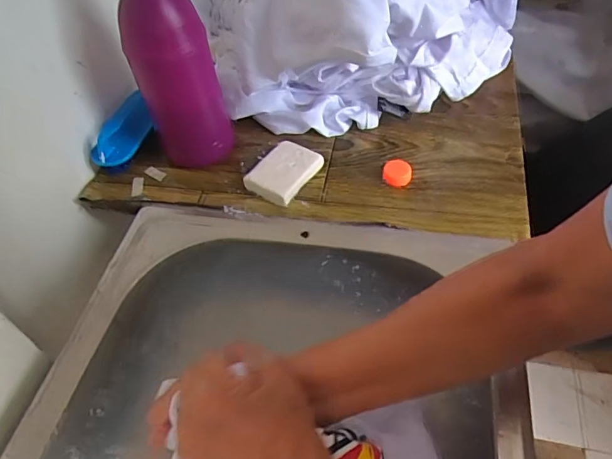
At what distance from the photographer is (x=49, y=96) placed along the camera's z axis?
0.525 m

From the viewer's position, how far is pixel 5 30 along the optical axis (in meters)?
0.463

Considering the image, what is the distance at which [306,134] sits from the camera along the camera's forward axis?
2.001 ft

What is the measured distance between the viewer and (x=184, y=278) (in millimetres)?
507

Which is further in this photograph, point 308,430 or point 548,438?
point 548,438

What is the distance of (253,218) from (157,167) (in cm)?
15.8

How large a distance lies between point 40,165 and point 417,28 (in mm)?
442

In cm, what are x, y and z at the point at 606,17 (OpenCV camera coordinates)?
(66.5, -46.9, 107.2)

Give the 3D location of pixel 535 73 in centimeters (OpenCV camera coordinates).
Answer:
(53.4, -36.2, 112.5)

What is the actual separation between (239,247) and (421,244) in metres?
0.190

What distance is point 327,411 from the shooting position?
359 millimetres

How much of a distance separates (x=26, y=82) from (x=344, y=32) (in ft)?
1.084

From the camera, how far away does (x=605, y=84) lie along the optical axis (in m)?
1.090

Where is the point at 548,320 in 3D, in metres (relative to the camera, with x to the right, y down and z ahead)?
(0.166, 0.062, 0.330)

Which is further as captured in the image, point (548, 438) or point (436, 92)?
point (548, 438)

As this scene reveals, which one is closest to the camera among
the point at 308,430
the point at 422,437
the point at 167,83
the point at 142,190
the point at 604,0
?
the point at 308,430

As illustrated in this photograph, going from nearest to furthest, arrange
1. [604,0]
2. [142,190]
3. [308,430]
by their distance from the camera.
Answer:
[308,430]
[142,190]
[604,0]

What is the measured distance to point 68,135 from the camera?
0.557 metres

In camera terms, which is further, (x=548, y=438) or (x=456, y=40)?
(x=548, y=438)

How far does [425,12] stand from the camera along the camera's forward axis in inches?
19.46

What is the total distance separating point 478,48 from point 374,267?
30.1 centimetres

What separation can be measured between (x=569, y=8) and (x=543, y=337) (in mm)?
1049

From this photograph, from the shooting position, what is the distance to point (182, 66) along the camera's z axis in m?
0.498
